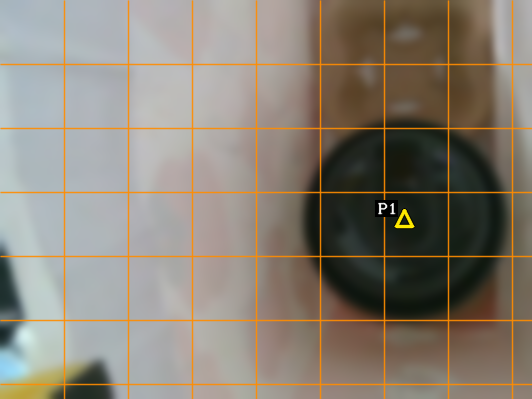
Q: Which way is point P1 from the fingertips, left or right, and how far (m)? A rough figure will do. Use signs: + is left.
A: -0.03
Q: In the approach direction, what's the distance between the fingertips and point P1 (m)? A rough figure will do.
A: 0.11
